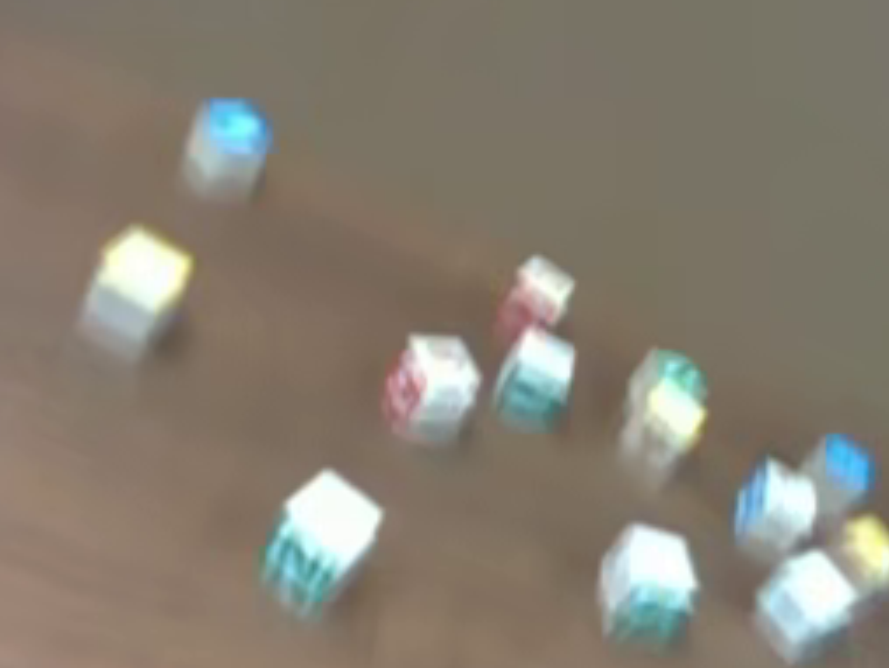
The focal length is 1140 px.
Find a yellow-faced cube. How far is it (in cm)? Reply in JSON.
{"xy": [145, 267], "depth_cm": 47.4}
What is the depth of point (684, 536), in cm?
56.7
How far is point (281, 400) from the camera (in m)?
0.499
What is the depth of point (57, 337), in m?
0.460
